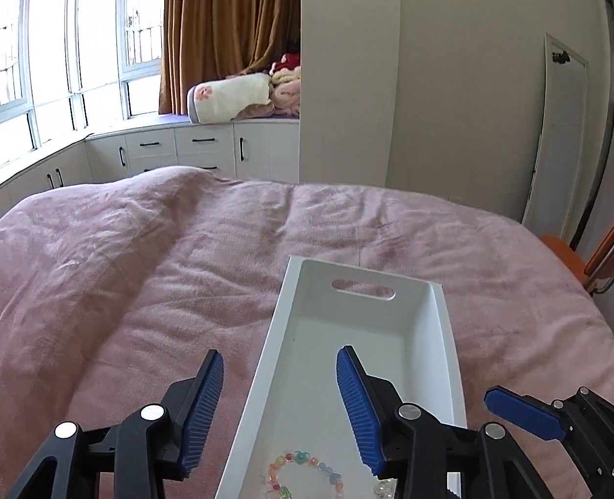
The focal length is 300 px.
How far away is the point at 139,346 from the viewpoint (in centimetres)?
30.6

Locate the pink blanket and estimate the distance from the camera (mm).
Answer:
(78, 295), 327 mm

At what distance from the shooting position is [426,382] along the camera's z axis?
0.911ft

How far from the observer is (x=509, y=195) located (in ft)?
4.222

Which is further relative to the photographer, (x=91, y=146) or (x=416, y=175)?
(x=91, y=146)

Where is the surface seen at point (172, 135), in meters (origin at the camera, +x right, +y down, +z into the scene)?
(-0.746, -0.673, 1.508)

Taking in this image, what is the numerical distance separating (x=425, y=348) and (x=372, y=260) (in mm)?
230

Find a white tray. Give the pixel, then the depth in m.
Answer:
(269, 384), 0.209 m

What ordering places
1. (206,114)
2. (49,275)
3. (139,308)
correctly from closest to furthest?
1. (139,308)
2. (49,275)
3. (206,114)

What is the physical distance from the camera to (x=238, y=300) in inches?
16.09

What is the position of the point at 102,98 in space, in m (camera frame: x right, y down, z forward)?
(-1.687, -1.362, 1.905)

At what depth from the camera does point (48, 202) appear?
2.186 feet

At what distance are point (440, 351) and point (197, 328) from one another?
284 millimetres

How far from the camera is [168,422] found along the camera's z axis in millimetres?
68

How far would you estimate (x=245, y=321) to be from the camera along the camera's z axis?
0.382 m

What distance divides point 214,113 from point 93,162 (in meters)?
0.948

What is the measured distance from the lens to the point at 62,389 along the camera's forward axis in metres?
0.233

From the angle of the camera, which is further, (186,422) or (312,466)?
(312,466)

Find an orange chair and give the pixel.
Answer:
(602, 256)

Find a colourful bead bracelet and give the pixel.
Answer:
[305,485]

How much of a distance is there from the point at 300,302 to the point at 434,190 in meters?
1.173
